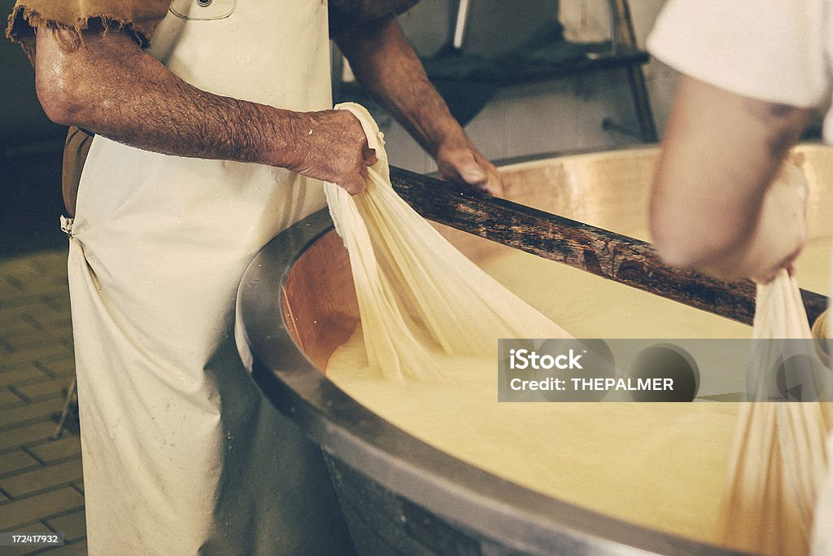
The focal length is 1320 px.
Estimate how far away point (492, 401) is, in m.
1.488
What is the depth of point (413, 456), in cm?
112.6
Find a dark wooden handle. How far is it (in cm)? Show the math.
Location: (581, 247)
Edges: (394, 184), (813, 321)
Apparent span = √((813 - 394)² + (321 - 184)²) = 441 px
True span ≈ 50.3 cm
Distance = focal length · true span / apparent span = 1320 · 50.3 / 441 = 150.6 cm
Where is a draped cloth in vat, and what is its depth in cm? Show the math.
Location: (417, 278)
Edges: (337, 106), (477, 351)
Apparent span = √((477 - 337)² + (351 - 106)²) = 282 px
True span ≈ 33.3 cm
Distance = focal length · true span / apparent span = 1320 · 33.3 / 282 = 155.9 cm
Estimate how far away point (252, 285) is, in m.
1.458
